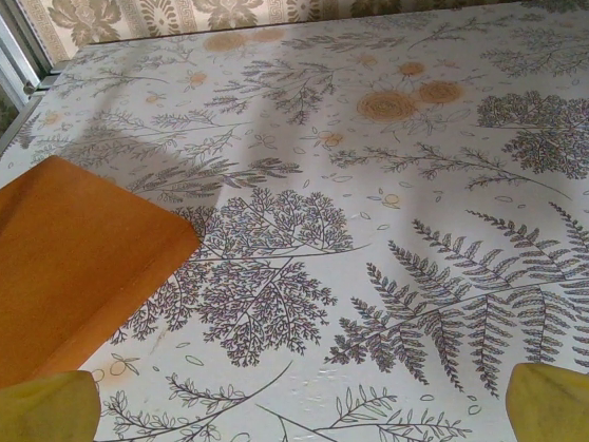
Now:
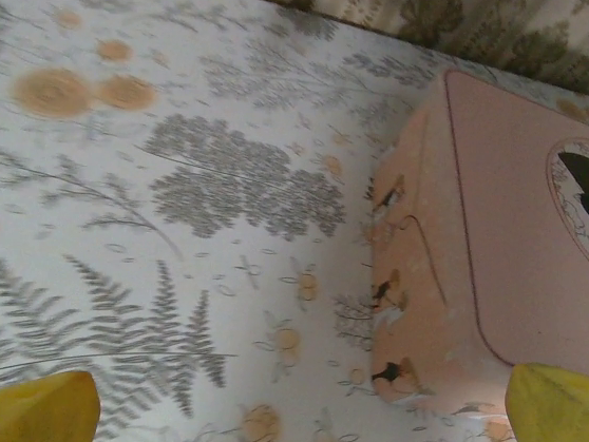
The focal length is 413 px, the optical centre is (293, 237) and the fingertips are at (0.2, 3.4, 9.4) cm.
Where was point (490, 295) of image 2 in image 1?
out of view
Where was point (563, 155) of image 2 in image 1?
out of view
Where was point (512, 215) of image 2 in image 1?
out of view
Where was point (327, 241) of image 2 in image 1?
out of view
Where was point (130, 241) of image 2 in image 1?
[513, 192]
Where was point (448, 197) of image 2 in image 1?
out of view
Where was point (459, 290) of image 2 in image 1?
out of view
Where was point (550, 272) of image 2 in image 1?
out of view
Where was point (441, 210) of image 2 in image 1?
out of view
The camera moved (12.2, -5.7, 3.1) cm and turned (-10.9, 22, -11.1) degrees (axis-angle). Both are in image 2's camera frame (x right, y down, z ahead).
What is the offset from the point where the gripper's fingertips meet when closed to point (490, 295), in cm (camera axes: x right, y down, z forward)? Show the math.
Match in image 1: out of view, so can't triangulate
Estimated depth ≈ 16.4 cm
Right of the camera = (x - centre x) * depth / focal length = (490 - 293) * 16.4 / 413 = 7.8 cm
Down from the camera = (y - centre y) * depth / focal length = (295 - 237) * 16.4 / 413 = 2.3 cm
Offset = (right, down, depth) - fingertips = (7.8, 2.3, 16.4) - (0.2, 3.4, 9.4) = (7.6, -1.1, 7.0) cm
Between the fingers? no
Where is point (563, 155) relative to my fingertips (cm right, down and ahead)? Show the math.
Match in image 1: out of view, so can't triangulate
Estimated depth ≈ 23.3 cm
Right of the camera ≈ 15.4 cm
Down from the camera ≈ -4.7 cm
Offset = (right, down, depth) - fingertips = (15.4, -4.7, 23.3) - (0.2, 3.4, 9.4) = (15.2, -8.1, 13.9) cm
Between the fingers? no
